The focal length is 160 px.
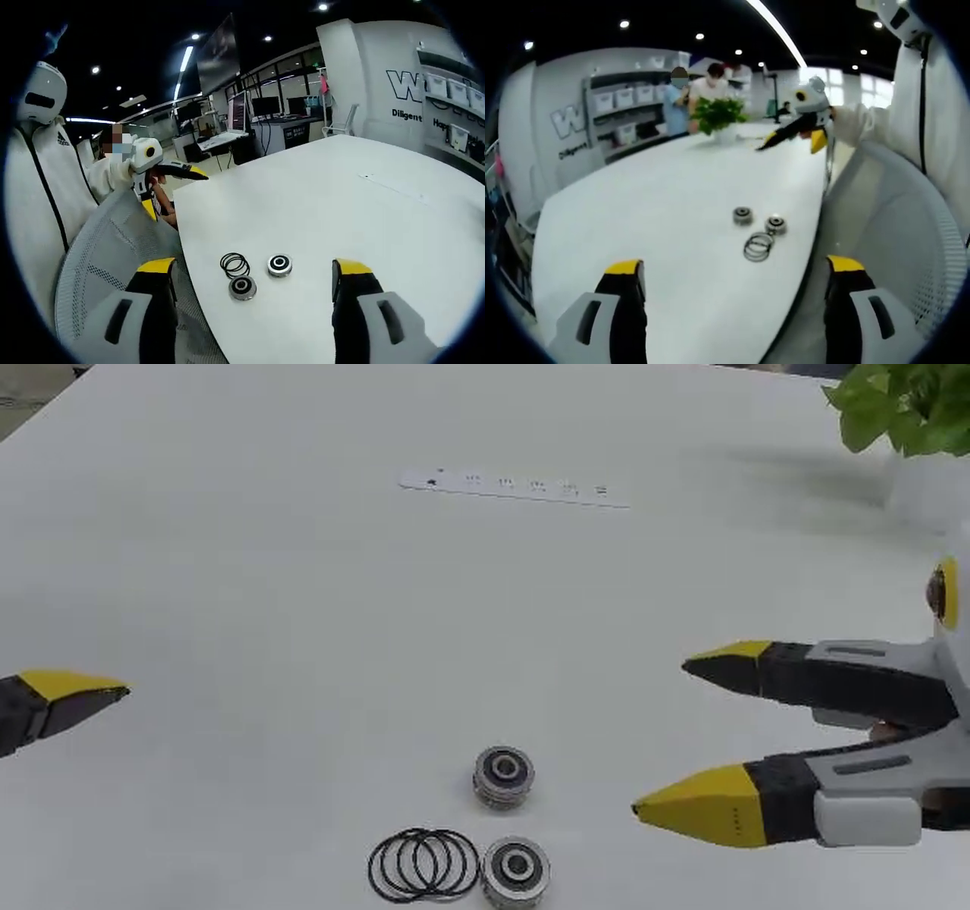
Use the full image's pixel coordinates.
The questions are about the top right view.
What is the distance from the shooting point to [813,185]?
0.44 meters

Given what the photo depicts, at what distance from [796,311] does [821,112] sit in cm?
37.1

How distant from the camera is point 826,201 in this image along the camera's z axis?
37.4cm

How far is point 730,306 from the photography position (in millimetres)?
168

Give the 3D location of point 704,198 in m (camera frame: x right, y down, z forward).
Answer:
(-0.071, 0.031, 0.421)

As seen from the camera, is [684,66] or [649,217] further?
[684,66]

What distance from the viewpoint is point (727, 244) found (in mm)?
275

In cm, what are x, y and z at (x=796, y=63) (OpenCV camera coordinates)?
(211.9, -398.8, 376.5)

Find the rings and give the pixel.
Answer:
[757,245]

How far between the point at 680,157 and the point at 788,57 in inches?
214.51

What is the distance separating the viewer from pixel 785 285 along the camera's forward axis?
19.0 centimetres

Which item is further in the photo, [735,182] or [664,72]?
[664,72]

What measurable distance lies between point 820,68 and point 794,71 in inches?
35.14

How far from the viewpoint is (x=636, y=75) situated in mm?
1661

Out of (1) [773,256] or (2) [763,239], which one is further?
(2) [763,239]

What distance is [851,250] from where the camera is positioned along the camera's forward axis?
0.516ft

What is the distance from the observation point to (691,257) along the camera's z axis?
0.817ft

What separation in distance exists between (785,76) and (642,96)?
14.917ft
